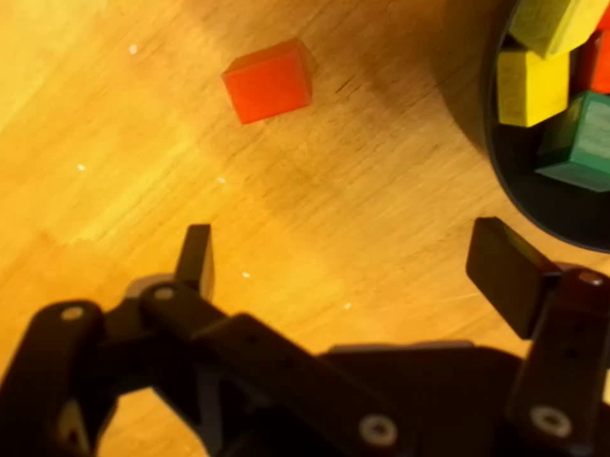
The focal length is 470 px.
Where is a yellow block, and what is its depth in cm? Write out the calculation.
Pixel: (533, 91)
Edges: (529, 127), (533, 52)
Apparent size = √((533 − 529)² + (127 − 52)²) = 75 px
Actual size ≈ 3.3 cm
Distance from the camera = focal length × actual size / apparent size = 470 × 3.3 / 75 = 20.7 cm
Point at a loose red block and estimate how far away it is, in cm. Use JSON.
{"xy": [267, 86], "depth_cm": 22.3}
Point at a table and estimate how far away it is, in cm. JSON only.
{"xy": [32, 209], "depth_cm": 30.9}
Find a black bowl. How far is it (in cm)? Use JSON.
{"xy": [578, 232], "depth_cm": 22.2}
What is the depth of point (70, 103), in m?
0.273
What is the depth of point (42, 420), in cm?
7.2
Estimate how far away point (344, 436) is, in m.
0.065
